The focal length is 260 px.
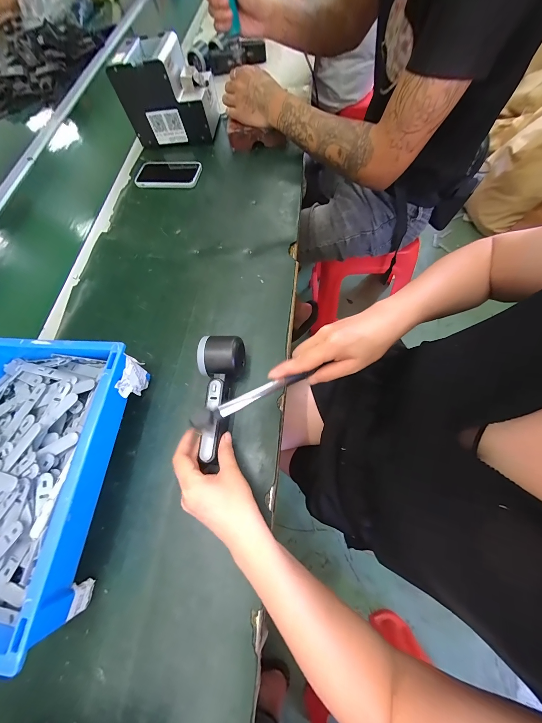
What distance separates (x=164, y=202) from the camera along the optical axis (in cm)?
55.5

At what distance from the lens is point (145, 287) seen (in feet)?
1.537

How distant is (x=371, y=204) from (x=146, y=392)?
66.0cm

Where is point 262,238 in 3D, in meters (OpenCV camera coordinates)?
(-0.015, -0.221, 0.471)

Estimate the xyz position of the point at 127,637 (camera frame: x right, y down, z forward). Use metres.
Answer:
(-0.157, 0.302, 0.287)

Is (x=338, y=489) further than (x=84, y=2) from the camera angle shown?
No

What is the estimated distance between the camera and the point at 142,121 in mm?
584

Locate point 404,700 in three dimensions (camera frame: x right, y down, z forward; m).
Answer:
(0.106, 0.270, 0.208)

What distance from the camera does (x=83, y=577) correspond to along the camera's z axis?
304mm

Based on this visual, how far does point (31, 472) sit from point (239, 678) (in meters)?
0.298

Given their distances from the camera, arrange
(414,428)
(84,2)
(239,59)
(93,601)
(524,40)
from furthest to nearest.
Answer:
(84,2) > (239,59) > (524,40) > (93,601) > (414,428)

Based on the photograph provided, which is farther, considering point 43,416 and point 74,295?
point 74,295

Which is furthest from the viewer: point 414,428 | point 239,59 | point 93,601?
point 239,59

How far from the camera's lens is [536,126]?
1088 mm

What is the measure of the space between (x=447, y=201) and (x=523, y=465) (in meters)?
0.718

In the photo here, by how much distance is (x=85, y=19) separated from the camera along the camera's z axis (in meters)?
1.083

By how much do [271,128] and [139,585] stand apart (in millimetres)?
788

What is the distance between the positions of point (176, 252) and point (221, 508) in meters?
0.447

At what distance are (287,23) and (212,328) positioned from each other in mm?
642

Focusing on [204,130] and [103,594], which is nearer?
[103,594]

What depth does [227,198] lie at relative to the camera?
0.619 metres

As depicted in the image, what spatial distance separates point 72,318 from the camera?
46.3 cm

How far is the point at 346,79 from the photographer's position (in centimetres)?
95.1
